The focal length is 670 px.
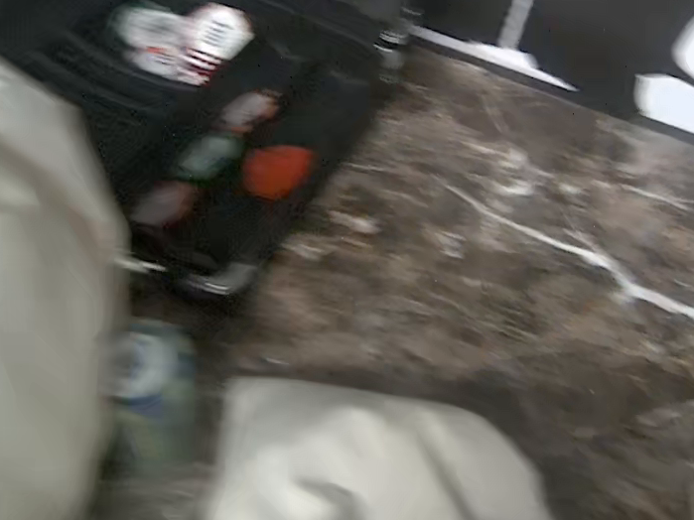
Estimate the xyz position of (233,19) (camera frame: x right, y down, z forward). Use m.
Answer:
(-0.076, -0.158, 0.474)

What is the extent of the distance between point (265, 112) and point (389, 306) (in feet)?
0.462

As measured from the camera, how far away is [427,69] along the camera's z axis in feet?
1.618

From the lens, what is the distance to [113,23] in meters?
0.484

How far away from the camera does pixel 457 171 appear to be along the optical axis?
17.36 inches

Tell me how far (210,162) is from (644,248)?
27.6cm

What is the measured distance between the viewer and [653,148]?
46.3cm

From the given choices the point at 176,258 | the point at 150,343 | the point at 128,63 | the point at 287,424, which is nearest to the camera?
the point at 287,424

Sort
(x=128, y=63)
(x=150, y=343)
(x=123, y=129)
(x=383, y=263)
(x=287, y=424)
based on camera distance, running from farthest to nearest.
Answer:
(x=128, y=63), (x=123, y=129), (x=383, y=263), (x=150, y=343), (x=287, y=424)

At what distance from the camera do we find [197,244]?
381mm

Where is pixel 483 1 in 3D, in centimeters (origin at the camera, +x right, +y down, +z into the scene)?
(10.8, -19.1, 50.1)

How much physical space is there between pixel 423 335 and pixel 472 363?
0.030 meters

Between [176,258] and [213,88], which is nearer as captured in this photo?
[176,258]

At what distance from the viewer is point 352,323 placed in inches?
14.91

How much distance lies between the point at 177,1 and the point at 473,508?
1.285ft

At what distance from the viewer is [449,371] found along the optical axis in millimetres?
364

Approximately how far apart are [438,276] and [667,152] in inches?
8.31

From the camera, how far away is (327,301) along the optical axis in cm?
38.5

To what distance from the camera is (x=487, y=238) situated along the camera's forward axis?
412 mm

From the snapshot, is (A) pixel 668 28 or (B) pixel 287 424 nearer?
(B) pixel 287 424

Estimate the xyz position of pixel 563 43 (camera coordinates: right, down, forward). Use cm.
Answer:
(17.3, -16.1, 49.7)

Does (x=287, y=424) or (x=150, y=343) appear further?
(x=150, y=343)

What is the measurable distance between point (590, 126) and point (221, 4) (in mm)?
280
